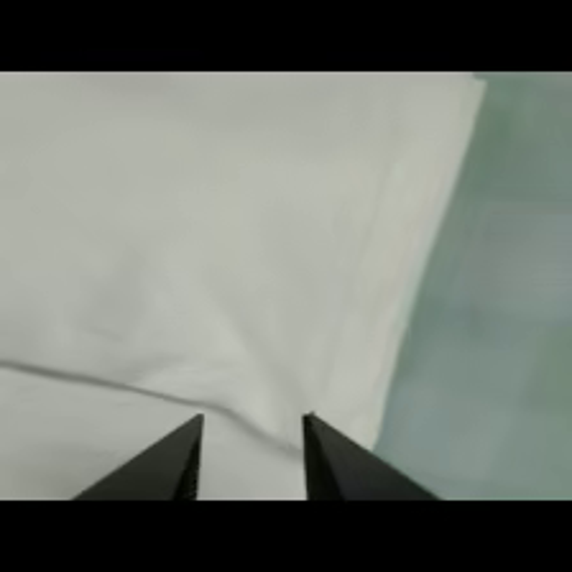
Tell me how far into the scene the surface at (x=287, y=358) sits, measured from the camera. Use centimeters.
25.3
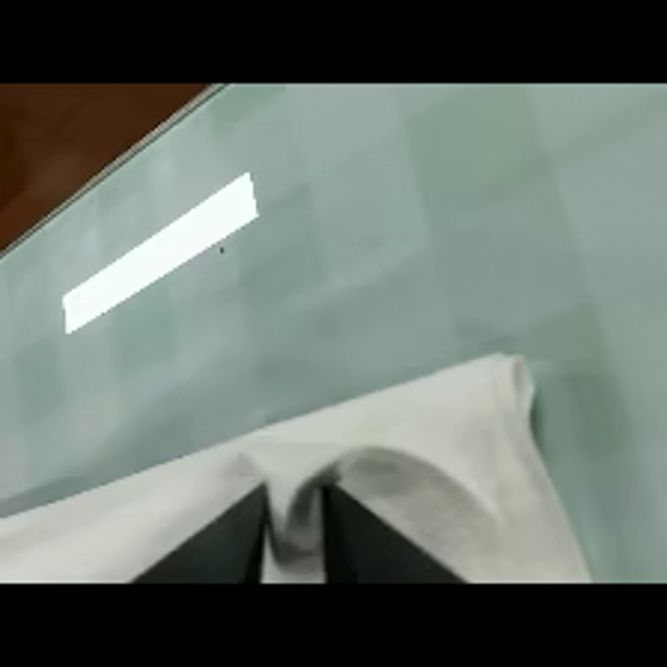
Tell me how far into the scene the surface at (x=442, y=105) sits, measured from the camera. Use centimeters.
21.2
